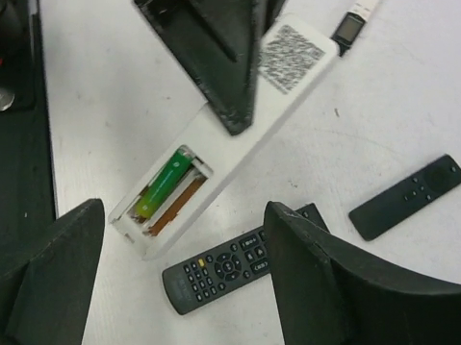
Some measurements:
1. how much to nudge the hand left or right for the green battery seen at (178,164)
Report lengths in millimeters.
3 mm left
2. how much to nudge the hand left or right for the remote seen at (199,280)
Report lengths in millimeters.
12 mm right
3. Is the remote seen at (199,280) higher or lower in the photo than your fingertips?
Lower
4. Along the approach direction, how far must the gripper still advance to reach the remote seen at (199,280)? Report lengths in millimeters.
About 71 mm
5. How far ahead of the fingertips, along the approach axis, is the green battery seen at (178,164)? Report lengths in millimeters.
About 47 mm
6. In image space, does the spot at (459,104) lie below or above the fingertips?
Above
